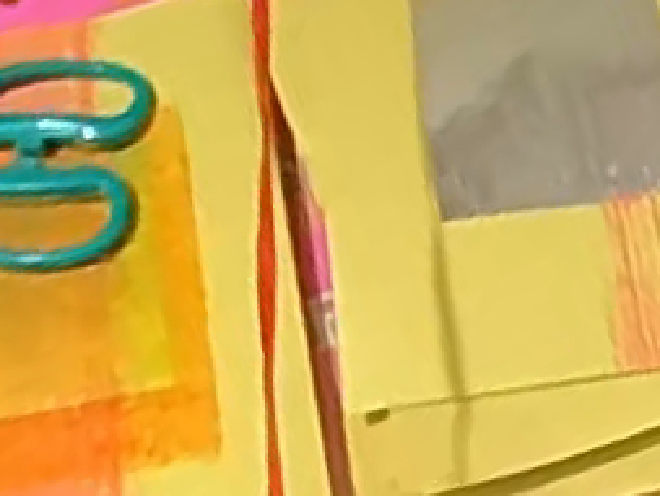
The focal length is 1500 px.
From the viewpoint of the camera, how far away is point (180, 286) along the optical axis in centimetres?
53.5

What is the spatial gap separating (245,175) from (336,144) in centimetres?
3.8

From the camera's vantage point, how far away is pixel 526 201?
517mm

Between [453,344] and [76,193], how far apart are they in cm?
15.5

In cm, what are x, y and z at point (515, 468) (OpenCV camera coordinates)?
(5.8, 7.0, 47.1)

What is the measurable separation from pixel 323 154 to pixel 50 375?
0.120 meters

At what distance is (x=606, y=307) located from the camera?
488 mm

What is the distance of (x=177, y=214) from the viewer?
549 millimetres

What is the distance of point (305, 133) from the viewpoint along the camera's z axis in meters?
0.540

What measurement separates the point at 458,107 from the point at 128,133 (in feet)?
0.408

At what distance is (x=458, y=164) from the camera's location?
0.526m

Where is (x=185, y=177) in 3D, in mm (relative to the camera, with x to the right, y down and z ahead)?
(-52, -26, 556)

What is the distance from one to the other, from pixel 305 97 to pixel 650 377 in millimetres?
163

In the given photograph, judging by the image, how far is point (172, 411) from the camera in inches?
20.10

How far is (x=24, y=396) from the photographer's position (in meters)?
0.520

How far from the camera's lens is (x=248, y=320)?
1.716 feet

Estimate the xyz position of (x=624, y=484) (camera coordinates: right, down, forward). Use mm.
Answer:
(93, 75, 471)

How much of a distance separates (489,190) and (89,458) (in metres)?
0.161
